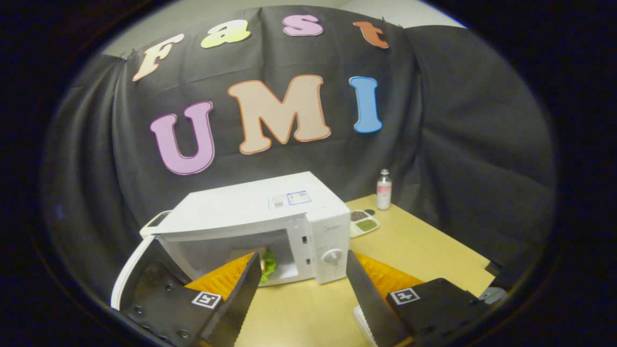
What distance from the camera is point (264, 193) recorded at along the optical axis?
400 mm

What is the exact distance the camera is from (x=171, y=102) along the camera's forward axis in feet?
1.527

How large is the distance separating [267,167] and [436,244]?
0.701 m

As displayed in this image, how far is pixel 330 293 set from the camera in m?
0.321

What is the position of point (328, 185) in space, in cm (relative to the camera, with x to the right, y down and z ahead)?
(8.7, 5.8, 75.2)

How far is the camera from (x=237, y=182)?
639 mm

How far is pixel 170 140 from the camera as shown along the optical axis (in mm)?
515

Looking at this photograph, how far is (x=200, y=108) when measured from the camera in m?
0.513

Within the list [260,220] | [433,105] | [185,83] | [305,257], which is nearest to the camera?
[260,220]

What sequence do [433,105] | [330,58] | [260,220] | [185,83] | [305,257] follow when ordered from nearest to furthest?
[260,220] < [305,257] < [185,83] < [330,58] < [433,105]

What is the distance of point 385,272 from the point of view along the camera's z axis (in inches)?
3.57

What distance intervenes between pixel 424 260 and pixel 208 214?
59.2cm

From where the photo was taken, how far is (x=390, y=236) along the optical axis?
1.664 ft

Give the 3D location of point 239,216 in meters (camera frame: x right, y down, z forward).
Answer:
(-0.128, 0.091, 0.292)

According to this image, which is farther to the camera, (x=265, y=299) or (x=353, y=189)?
(x=353, y=189)

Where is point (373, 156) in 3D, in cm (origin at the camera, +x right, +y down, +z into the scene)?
(31.0, -9.2, 77.3)

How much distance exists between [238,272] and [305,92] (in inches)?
26.33

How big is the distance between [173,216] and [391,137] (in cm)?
91.6

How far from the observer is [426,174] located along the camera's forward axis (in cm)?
85.5

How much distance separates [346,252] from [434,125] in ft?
2.929

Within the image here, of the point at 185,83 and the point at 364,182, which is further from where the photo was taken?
the point at 364,182

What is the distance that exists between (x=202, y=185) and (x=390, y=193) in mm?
782

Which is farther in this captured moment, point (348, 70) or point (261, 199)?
point (348, 70)
